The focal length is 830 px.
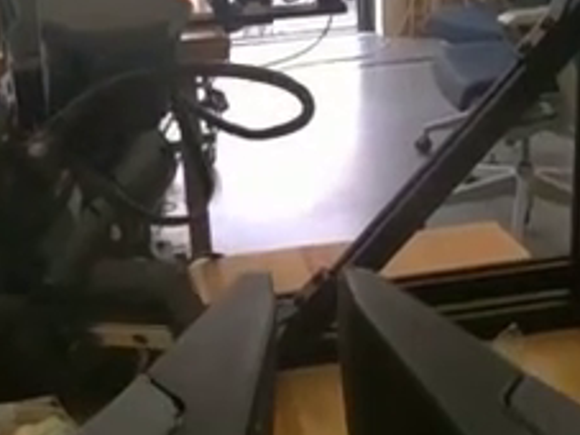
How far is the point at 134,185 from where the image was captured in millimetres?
361

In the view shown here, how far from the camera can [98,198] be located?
348 millimetres

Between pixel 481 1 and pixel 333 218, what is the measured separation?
2.888 feet

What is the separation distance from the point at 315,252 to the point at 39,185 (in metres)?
0.42

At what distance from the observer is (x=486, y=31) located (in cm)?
267.5

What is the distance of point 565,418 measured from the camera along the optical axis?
0.07 metres

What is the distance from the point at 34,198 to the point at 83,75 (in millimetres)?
54

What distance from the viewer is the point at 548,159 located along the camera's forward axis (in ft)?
9.36

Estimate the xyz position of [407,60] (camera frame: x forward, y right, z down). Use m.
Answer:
(4.445, 0.626, -0.850)

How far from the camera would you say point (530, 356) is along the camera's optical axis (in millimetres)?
575

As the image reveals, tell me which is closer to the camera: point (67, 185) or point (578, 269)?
point (67, 185)

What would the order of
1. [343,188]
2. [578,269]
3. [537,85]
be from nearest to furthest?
[537,85]
[578,269]
[343,188]

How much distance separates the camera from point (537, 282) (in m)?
0.63

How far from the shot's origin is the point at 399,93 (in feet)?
13.00

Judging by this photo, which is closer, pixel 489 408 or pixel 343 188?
pixel 489 408

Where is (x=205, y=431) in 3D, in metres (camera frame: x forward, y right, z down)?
(0.065, -0.007, 0.016)

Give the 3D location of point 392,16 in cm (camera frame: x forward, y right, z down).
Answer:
(397.2, 48.9, -97.3)

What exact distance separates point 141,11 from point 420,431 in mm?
286

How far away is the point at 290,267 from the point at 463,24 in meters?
2.23

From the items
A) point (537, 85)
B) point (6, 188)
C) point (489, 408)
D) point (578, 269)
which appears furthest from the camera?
point (578, 269)

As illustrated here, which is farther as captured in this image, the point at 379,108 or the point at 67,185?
the point at 379,108

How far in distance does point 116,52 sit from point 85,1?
0.086 feet

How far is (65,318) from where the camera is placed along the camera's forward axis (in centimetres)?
30.9
